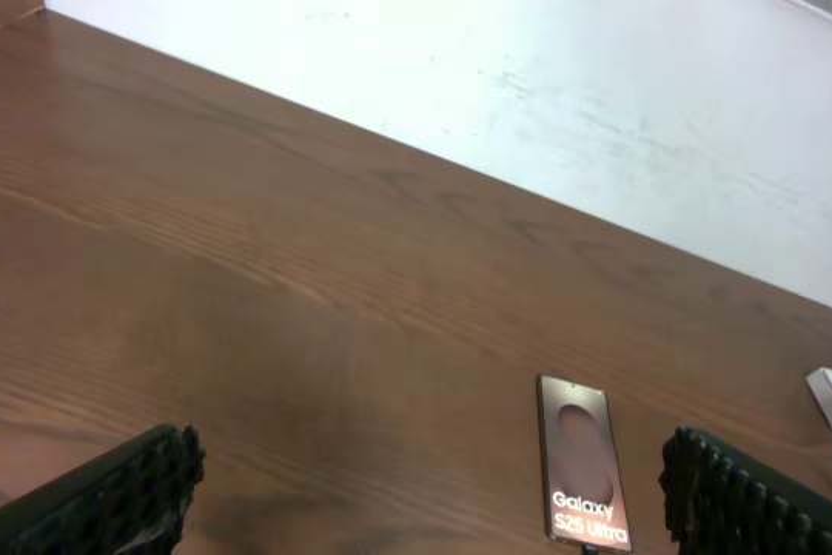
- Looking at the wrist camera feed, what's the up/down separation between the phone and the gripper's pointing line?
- down: 11.5 in
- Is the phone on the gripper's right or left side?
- right
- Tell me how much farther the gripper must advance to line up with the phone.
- 9.6 in
